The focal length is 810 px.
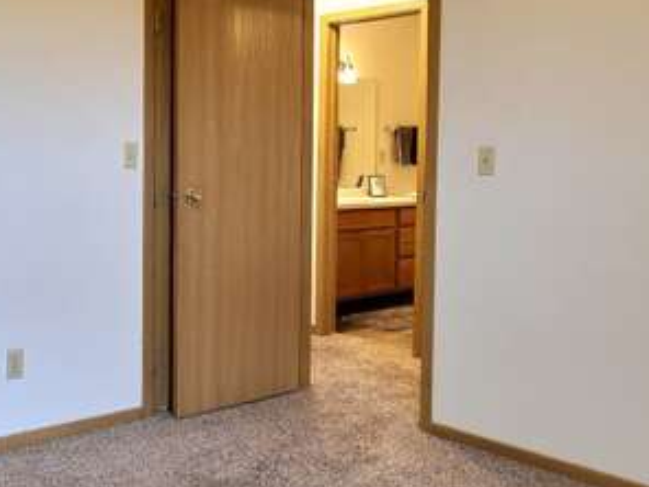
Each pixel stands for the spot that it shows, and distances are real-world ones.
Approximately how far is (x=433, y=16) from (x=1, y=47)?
1706 millimetres

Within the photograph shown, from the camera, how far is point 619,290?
9.68 feet

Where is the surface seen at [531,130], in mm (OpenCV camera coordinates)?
(740, -419, 3096)

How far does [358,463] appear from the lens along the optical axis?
123 inches

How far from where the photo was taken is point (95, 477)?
2.81 metres

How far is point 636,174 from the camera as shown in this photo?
2.87m

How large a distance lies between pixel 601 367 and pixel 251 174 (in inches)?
62.9

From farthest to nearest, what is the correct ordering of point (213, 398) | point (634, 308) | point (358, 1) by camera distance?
point (358, 1) → point (213, 398) → point (634, 308)

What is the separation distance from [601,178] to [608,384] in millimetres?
709

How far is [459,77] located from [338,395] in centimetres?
159

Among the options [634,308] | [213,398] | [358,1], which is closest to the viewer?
[634,308]

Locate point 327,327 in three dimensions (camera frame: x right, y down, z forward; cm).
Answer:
(0, 52, 516)

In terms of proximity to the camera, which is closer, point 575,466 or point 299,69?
point 575,466

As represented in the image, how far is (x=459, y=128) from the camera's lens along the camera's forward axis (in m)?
3.29

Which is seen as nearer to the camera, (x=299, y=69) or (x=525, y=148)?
(x=525, y=148)

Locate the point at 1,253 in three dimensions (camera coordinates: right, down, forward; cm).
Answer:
(-122, 4, 293)

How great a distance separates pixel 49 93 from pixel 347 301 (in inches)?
121

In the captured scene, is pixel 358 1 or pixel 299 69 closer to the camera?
pixel 299 69

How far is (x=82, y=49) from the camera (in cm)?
308

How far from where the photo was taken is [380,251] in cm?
581

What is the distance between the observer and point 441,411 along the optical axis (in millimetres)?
3466

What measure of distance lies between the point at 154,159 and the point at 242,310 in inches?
31.7

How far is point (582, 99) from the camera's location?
2967 mm
